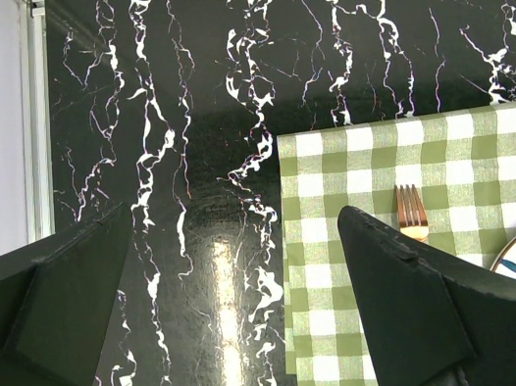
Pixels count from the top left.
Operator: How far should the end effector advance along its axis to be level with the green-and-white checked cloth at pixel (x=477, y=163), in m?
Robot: Around 0.172 m.
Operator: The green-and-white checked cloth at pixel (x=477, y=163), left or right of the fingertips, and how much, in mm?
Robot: 241 mm right.
